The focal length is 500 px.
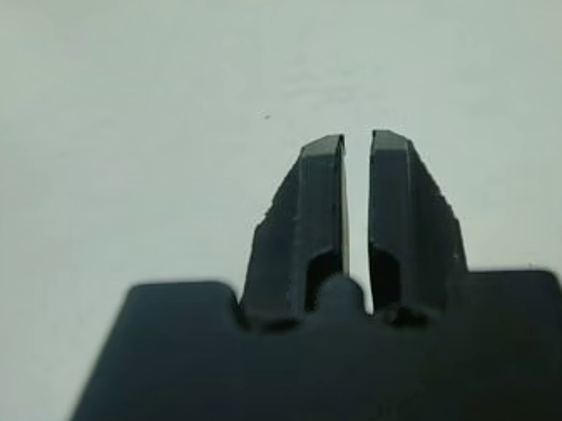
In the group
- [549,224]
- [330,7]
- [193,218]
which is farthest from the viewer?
[330,7]

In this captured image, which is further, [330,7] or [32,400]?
[330,7]

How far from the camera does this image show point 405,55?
0.251 m

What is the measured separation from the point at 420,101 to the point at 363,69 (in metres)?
0.042

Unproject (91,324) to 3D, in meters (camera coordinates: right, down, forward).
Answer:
(-0.061, 0.037, 0.177)

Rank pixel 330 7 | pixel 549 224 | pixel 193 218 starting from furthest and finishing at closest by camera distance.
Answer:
pixel 330 7 → pixel 193 218 → pixel 549 224

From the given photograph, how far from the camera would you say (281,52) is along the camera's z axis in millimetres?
277

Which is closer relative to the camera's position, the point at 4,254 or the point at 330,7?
the point at 4,254

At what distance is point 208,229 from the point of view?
19.5 cm

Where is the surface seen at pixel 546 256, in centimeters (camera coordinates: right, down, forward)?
(8.6, 1.6, 15.4)

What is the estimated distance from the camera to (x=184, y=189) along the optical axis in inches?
8.41

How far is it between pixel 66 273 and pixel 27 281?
0.54 inches

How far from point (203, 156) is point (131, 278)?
0.065 meters

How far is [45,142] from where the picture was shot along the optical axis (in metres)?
0.259

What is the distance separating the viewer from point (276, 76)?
261 millimetres

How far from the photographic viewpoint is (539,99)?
0.206m

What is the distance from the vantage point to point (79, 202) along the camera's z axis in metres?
0.223

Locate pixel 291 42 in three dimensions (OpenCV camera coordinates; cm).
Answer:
(0.6, -9.8, 28.3)

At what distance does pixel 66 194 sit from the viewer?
22.8 centimetres

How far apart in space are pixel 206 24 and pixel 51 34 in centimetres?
11.3

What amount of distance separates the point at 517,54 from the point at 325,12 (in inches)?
4.91

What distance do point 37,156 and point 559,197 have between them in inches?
9.13

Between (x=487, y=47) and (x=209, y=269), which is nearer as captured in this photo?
(x=209, y=269)
